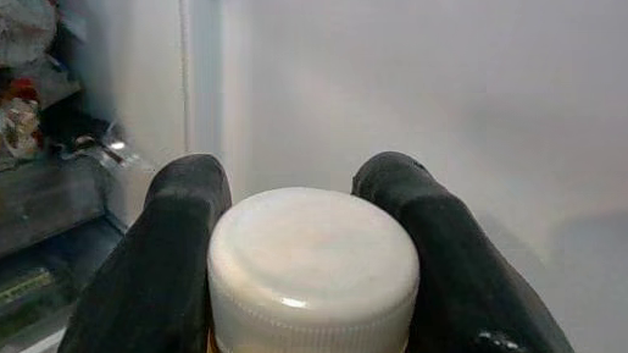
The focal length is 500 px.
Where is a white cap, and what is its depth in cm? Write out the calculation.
Location: (314, 270)
Opposite edges: (212, 304), (413, 304)
Size in the image = 413 - 212 = 201 px
Real size ≈ 2.5 cm
Depth = focal length * real size / size in the image = 500 * 2.5 / 201 = 6.2 cm
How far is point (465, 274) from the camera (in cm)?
6.1
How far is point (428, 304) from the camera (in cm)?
6.2
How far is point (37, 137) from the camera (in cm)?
47.3
